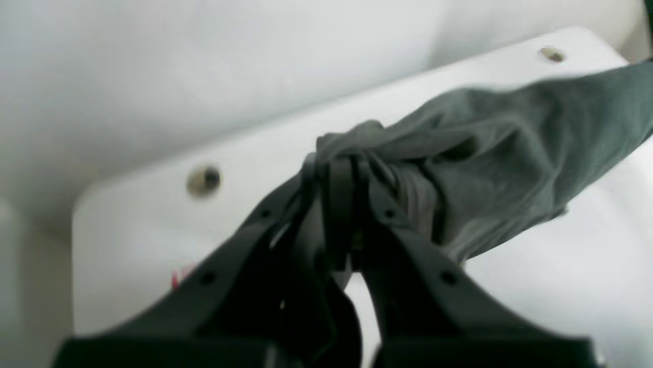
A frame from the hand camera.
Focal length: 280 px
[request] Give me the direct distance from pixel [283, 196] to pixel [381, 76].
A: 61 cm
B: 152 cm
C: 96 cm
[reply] A
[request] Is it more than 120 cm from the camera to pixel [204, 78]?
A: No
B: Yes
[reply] A
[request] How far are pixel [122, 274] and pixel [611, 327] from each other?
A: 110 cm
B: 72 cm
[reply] B
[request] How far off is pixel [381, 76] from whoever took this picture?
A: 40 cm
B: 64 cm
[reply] B
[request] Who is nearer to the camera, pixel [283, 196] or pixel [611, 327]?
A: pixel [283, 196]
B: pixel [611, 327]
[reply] A
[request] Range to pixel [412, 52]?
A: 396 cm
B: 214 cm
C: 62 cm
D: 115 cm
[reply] C
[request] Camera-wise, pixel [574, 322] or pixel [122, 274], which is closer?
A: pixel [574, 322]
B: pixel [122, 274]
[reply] A
